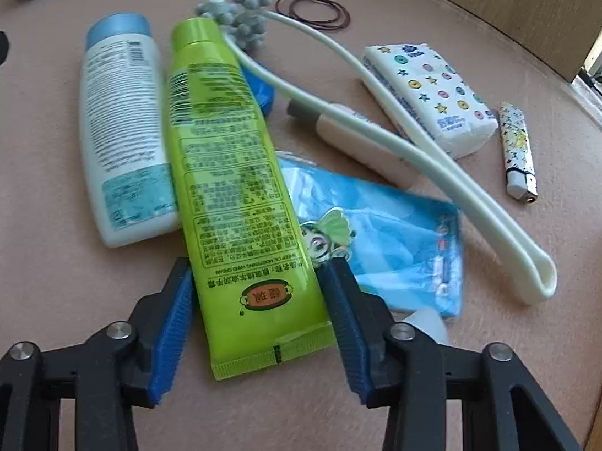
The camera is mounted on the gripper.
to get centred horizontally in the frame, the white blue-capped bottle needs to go right.
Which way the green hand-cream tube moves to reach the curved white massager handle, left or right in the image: right.
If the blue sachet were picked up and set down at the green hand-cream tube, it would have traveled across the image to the left.
